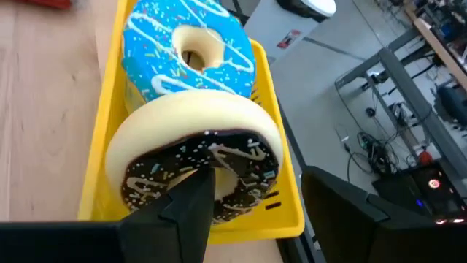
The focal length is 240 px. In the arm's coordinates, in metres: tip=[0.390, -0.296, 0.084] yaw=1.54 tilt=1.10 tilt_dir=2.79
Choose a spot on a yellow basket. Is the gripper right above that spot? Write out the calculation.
Yellow basket: pixel (274, 220)
Where the gripper would land: (257, 172)
Offset right in the picture ≈ 0.038 m
Offset up in the picture ≈ -0.007 m
Picture right, in the arm's axes = (cos(yaw), sin(yaw)) = (cos(1.54), sin(1.54)) = (0.031, 1.000)
Picture up, in the arm's axes = (-sin(yaw), cos(yaw)) = (-1.000, 0.031)
Move = offset right × picture right + offset up × picture up = 0.038 × (0.031, 1.000) + (-0.007) × (-1.000, 0.031) = (0.008, 0.038) m
Target = tip + move = (0.390, -0.296) + (0.008, 0.038) = (0.398, -0.258) m
Length of the move = √(0.008² + 0.038²) = 0.039 m
Lined up (within 0.02 m)? 0.039 ≥ 0.02, so no
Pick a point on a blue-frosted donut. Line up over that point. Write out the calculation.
Blue-frosted donut: pixel (161, 75)
Where the gripper would land: (257, 172)
Offset right in the picture ≈ -0.052 m
Offset up in the picture ≈ 0.038 m
Picture right, in the arm's axes = (cos(yaw), sin(yaw)) = (cos(1.54), sin(1.54)) = (0.031, 1.000)
Picture up, in the arm's axes = (-sin(yaw), cos(yaw)) = (-1.000, 0.031)
Move = offset right × picture right + offset up × picture up = -0.052 × (0.031, 1.000) + 0.038 × (-1.000, 0.031) = (-0.040, -0.051) m
Target = tip + move = (0.390, -0.296) + (-0.040, -0.051) = (0.350, -0.347) m
Length of the move = √((-0.040)² + (-0.051)²) = 0.065 m
Lined up already (within 0.02 m)? 0.065 ≥ 0.02, so no
